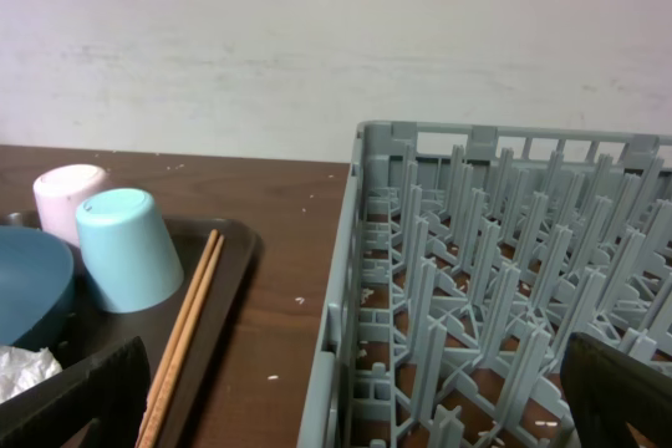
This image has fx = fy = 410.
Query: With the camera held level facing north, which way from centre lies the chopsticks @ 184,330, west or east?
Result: West.
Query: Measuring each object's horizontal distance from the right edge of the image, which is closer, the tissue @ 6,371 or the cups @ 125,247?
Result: The cups.
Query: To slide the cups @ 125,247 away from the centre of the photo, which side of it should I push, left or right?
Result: Right.
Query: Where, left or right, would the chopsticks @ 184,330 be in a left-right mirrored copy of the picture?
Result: Right.
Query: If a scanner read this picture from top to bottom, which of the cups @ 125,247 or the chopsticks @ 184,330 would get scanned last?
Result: The chopsticks.
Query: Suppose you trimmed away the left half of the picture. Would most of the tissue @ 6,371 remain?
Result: No.
